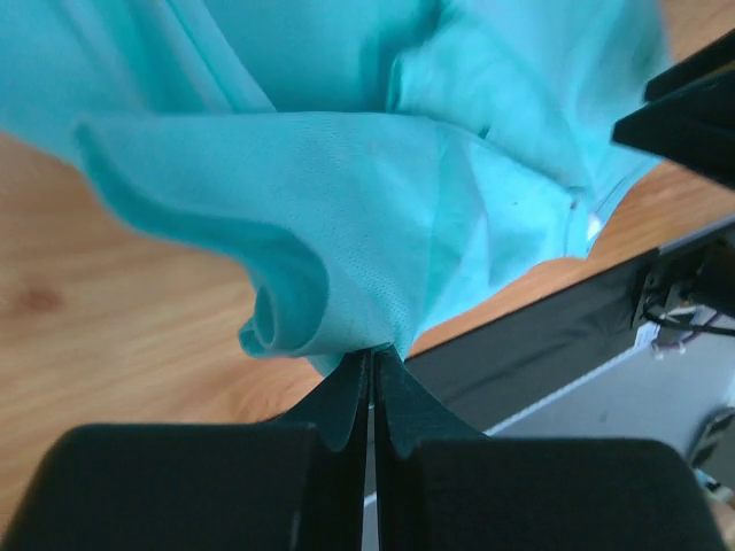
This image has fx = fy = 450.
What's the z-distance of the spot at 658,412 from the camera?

23.6 in

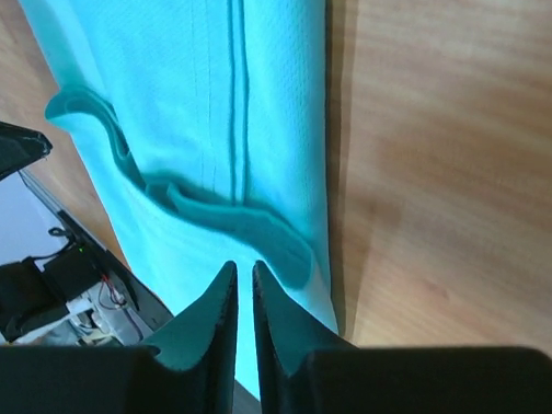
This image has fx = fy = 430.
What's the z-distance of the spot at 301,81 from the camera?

4.7 in

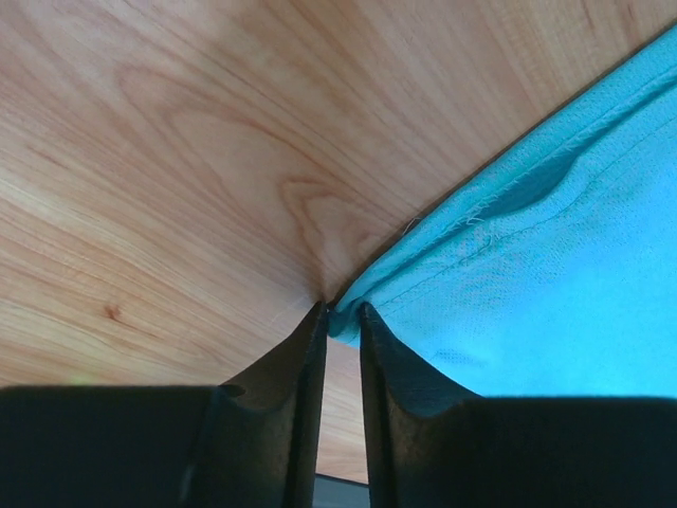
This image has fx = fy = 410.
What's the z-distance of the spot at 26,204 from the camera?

4.1 in

